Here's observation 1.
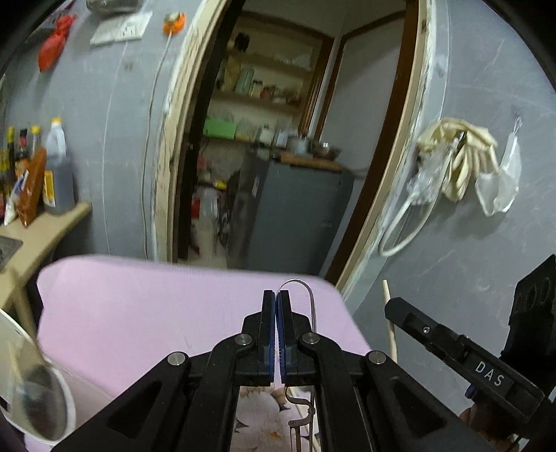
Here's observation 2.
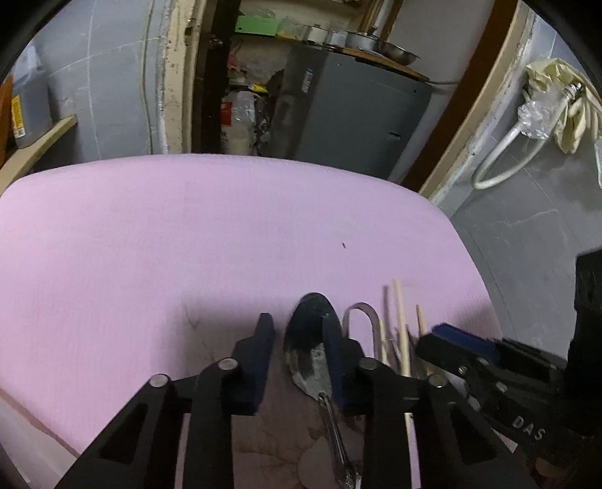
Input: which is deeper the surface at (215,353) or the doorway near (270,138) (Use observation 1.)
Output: the doorway near (270,138)
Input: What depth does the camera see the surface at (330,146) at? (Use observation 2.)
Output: 0.82 metres
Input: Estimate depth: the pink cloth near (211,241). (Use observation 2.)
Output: 0.14 metres
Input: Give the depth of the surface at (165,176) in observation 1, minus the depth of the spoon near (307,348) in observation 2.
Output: 0.37 metres
